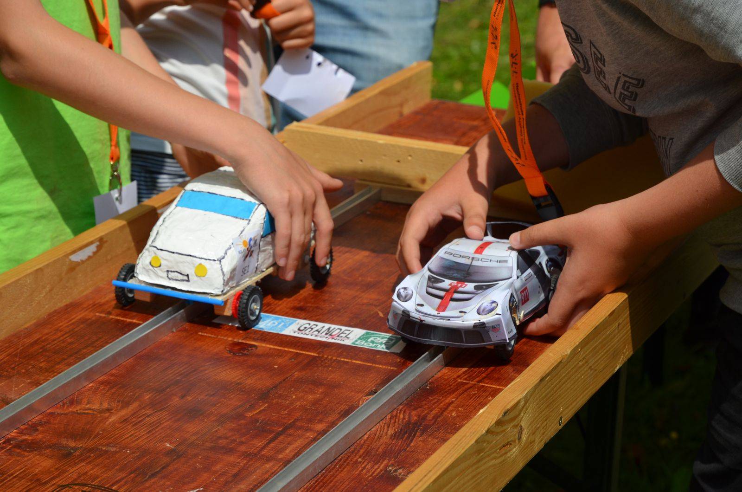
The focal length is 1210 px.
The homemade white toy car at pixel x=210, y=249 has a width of 134 millimeters.
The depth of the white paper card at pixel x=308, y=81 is 1533 millimeters.
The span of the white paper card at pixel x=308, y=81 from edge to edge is 81 millimeters.
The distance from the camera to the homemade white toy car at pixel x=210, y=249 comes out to 1018 millimeters.
